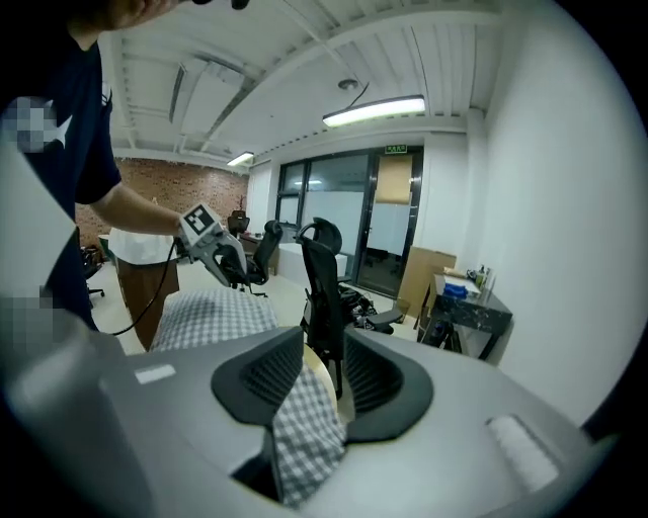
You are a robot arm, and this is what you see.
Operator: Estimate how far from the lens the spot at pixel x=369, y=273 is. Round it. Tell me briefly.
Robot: Looks like 2.8 m.
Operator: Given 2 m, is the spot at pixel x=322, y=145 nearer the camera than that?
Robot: Nope.
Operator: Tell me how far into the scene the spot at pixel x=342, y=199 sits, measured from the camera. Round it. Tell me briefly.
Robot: Around 2.9 m.
